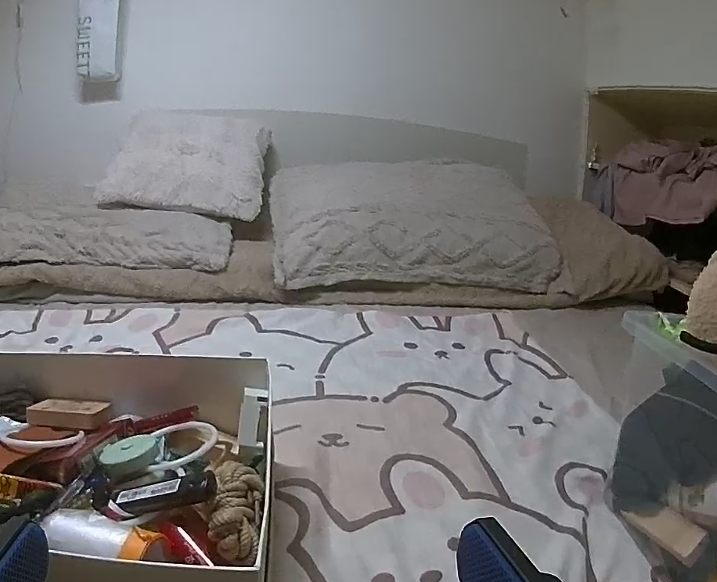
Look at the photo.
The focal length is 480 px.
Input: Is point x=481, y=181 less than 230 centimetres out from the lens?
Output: Yep.
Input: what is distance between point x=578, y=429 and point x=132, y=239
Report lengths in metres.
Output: 0.889 metres.
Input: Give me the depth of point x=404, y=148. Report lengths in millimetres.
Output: 1378 millimetres.
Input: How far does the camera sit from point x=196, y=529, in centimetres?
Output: 26.6 centimetres.
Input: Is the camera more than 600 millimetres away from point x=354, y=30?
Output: Yep.
